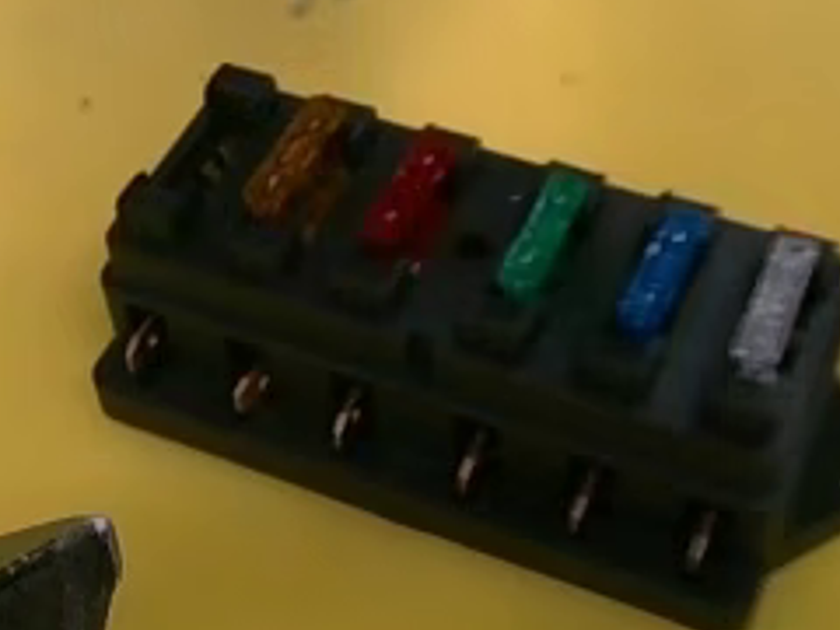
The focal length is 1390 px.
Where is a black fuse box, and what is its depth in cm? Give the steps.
Location: (320, 323)
Edges: (438, 532), (557, 166)
Apparent span = √((557 − 438)² + (532 − 166)²) = 385 px
Actual span ≈ 4.9 cm
Depth = focal length × actual span ÷ apparent span = 1390 × 4.9 ÷ 385 = 17.7 cm
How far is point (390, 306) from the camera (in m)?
0.168
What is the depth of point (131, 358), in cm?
18.6
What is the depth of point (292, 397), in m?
0.183
